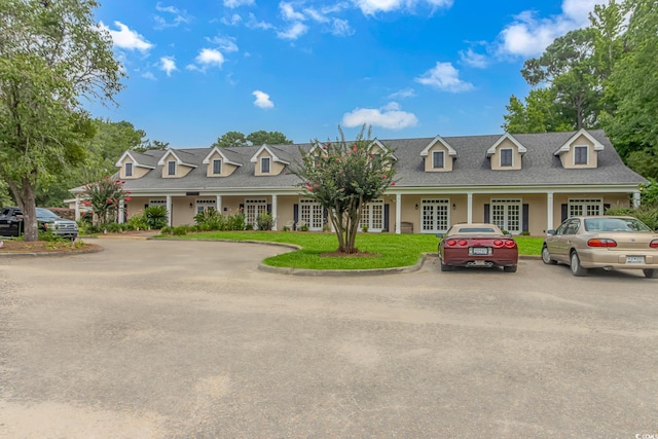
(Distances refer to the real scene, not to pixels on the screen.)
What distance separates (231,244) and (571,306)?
16020 millimetres

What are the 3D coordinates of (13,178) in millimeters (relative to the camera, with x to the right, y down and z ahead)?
(-12088, -1578, 15859)

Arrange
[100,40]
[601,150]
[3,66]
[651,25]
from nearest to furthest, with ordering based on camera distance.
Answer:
1. [3,66]
2. [100,40]
3. [651,25]
4. [601,150]

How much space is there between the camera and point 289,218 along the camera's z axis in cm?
2998

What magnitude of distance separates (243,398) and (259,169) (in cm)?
2884

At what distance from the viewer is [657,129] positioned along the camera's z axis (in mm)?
24453

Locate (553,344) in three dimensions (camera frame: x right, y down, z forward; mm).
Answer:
(2606, 1455, 4797)

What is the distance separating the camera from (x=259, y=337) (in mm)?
5098

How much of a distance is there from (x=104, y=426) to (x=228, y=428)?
90cm

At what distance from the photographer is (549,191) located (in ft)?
76.4

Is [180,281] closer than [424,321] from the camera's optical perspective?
No

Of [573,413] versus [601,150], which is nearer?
[573,413]

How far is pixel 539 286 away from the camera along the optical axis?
882 centimetres

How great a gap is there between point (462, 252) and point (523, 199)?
1784 centimetres

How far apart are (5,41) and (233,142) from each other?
56905 mm

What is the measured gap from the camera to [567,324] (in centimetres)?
569

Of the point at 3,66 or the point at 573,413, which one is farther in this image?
the point at 3,66

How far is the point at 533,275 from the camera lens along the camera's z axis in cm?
1050

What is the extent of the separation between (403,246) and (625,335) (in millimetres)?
11804

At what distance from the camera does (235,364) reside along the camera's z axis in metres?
4.18

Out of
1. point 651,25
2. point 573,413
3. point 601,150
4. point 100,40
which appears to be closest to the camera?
point 573,413

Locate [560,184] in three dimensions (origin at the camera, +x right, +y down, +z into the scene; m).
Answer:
(12.93, -1.95, 23.06)

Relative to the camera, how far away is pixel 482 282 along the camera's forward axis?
9.37 metres
